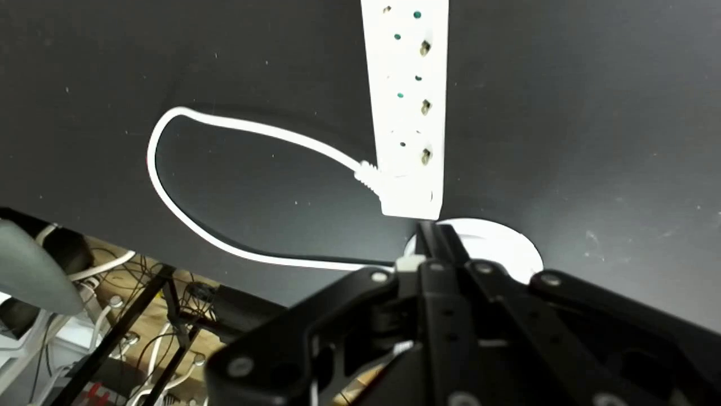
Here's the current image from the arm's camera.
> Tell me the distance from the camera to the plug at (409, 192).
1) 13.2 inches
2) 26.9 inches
1
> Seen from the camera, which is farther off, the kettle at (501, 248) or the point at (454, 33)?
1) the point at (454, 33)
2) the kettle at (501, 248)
2
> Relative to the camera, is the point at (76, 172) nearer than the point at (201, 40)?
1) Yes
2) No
2
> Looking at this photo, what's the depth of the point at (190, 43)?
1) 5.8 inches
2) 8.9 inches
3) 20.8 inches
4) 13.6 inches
4
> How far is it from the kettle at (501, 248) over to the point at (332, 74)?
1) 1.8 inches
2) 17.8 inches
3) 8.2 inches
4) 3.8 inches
3
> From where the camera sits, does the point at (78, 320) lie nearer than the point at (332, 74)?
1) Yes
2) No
2
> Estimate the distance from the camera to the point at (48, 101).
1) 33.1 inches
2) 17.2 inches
2
